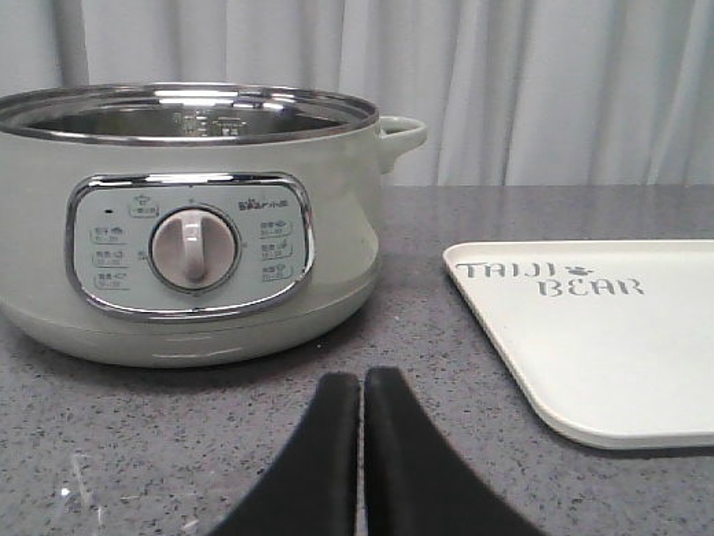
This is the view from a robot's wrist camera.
deeper object, the round dial at (191, 249) vs pixel (378, 28)	pixel (378, 28)
camera range to pixel (420, 531) (cm)	7.1
pixel (478, 110) depth estimate (cm)	77.7
nearer of pixel (663, 434) and pixel (147, 532)	pixel (147, 532)
